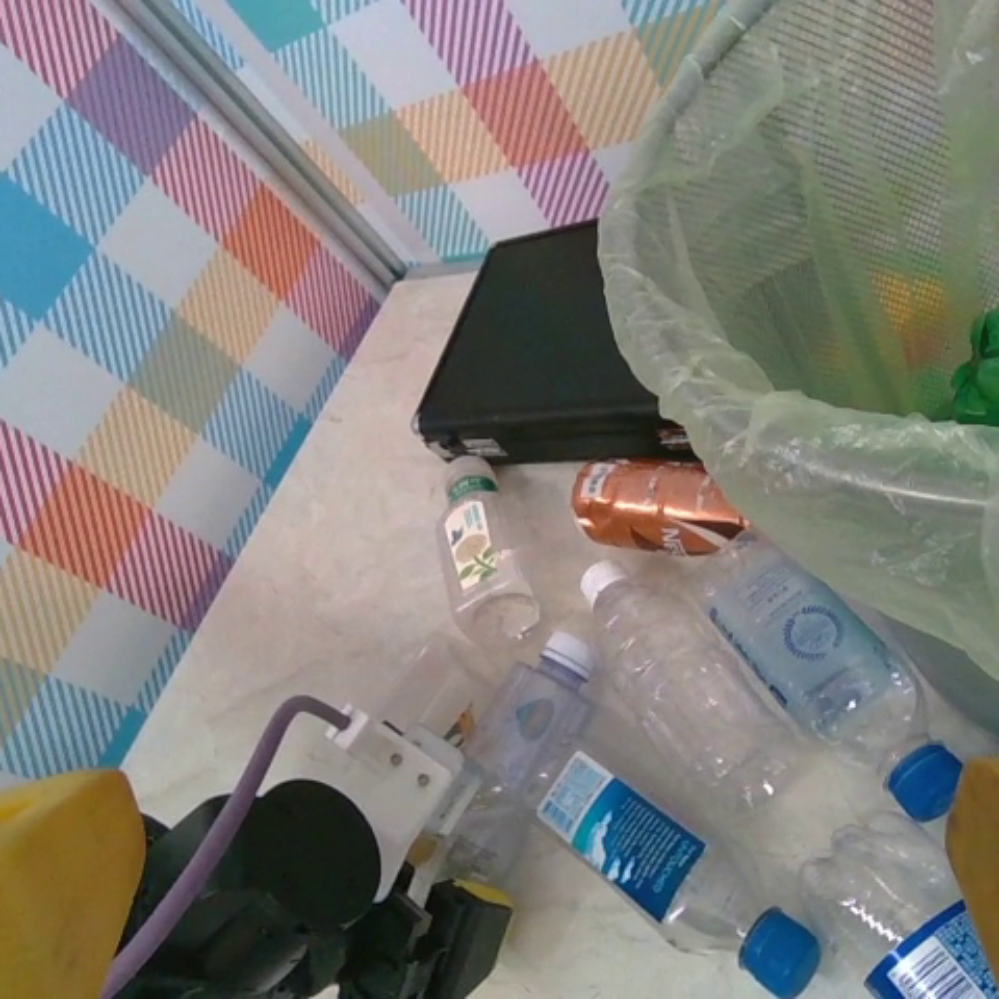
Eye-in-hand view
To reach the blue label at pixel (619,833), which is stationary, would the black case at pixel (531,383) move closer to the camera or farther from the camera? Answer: closer
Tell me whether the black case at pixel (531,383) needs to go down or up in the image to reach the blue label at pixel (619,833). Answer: down
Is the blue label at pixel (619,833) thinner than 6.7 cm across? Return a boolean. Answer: true
